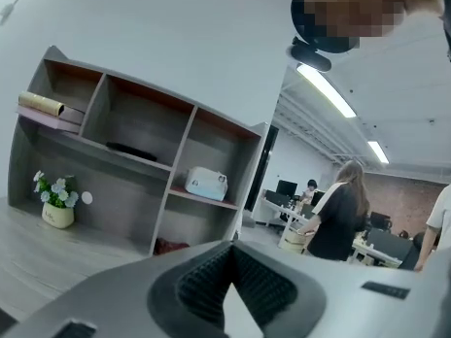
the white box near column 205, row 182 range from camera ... 486 mm
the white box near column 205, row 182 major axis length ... 140 mm
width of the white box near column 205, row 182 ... 93 mm
